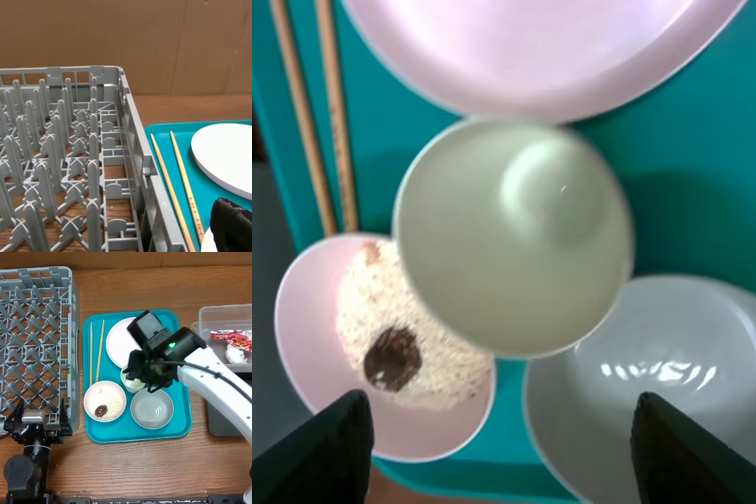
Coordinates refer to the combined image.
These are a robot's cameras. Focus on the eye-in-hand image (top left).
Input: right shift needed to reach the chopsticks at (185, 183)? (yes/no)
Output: Yes.
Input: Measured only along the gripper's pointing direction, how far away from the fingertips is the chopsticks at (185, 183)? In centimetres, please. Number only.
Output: 18.2
